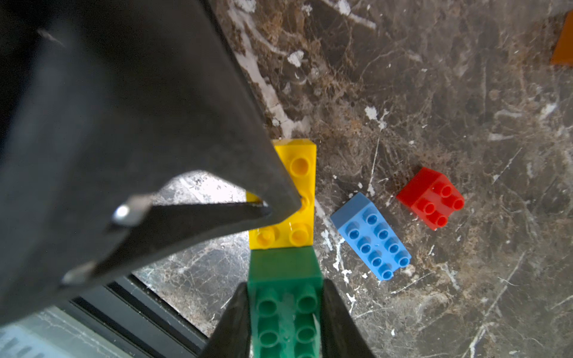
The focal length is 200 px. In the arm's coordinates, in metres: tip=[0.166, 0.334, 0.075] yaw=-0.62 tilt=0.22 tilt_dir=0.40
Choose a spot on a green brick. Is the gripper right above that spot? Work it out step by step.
Green brick: pixel (285, 309)
Spot straight below the gripper: (287, 293)
Gap right in the picture ≈ -0.002 m
Gap up in the picture ≈ 0.002 m
Picture right, in the arm's axes = (cos(yaw), sin(yaw)) = (cos(-0.62), sin(-0.62)) = (0.814, -0.581)
Picture up, in the arm's axes = (-sin(yaw), cos(yaw)) = (0.581, 0.814)
Move = gap right × picture right + gap up × picture up = -0.002 × (0.814, -0.581) + 0.002 × (0.581, 0.814) = (0.000, 0.003) m
New position = tip + move = (0.166, 0.334) + (0.000, 0.003) = (0.166, 0.337) m
Distance to move = √(0.000² + 0.003²) = 0.003 m
Lined up (within 0.02 m)? 0.003 < 0.02, so yes
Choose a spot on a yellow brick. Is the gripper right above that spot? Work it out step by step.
Yellow brick: pixel (302, 167)
Spot straight below the gripper: (287, 293)
Gap right in the picture ≈ 0.007 m
Gap up in the picture ≈ 0.055 m
Picture right, in the arm's axes = (cos(yaw), sin(yaw)) = (cos(-0.62), sin(-0.62)) = (0.814, -0.581)
Picture up, in the arm's axes = (-sin(yaw), cos(yaw)) = (0.581, 0.814)
Move = gap right × picture right + gap up × picture up = 0.007 × (0.814, -0.581) + 0.055 × (0.581, 0.814) = (0.038, 0.041) m
New position = tip + move = (0.166, 0.334) + (0.038, 0.041) = (0.204, 0.375) m
Distance to move = √(0.038² + 0.041²) = 0.056 m
Lined up (within 0.02 m)? 0.056 ≥ 0.02, so no
